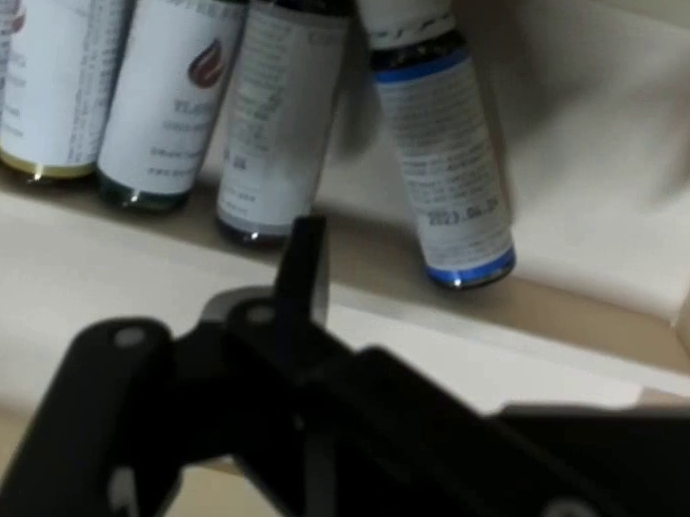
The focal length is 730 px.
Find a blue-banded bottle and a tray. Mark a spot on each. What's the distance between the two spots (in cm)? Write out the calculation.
Blue-banded bottle: at (443, 141), depth: about 17.2 cm
Tray: at (619, 141), depth: about 19.4 cm
Offset in the image plane: about 4.8 cm
Depth offset = 19.4 - 17.2 = 2.2 cm
Distance = sqrt(offset in the image plane^2 + depth offset^2) = sqrt(4.8^2 + 2.2^2) = 5.3 cm
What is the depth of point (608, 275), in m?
0.207
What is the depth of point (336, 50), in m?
0.171
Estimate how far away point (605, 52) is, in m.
0.186
